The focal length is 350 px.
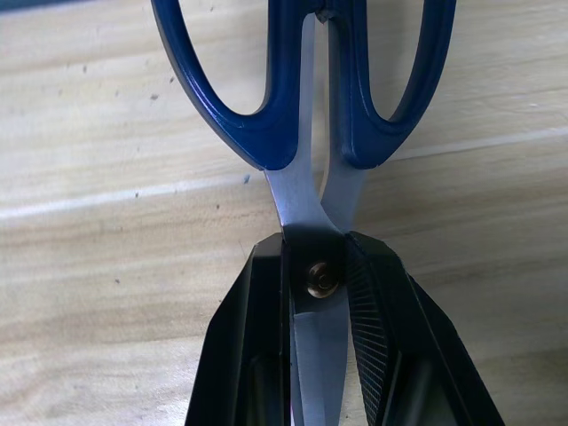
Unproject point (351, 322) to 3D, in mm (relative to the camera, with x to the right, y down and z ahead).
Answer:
(18, 28, 90)

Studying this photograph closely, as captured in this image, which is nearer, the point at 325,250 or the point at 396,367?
the point at 396,367

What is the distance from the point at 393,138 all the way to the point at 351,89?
1.7cm

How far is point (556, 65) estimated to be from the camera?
0.151 metres

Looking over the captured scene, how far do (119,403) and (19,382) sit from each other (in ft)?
0.139

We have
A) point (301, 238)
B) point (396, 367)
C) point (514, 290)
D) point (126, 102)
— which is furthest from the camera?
point (126, 102)

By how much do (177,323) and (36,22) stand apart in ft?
0.551

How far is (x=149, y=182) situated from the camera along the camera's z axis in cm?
15.1

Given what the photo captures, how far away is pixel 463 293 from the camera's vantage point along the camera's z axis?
13.2cm

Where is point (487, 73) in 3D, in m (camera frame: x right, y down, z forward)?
(0.090, -0.063, 0.152)

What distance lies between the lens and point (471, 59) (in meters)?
0.154

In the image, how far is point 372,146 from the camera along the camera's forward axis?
8.7 cm

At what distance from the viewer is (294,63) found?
0.267 feet

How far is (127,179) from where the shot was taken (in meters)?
0.152

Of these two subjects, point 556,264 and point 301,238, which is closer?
point 301,238

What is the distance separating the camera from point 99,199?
151 millimetres

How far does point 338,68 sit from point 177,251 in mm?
96

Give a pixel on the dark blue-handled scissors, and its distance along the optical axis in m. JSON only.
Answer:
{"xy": [276, 133], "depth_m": 0.082}
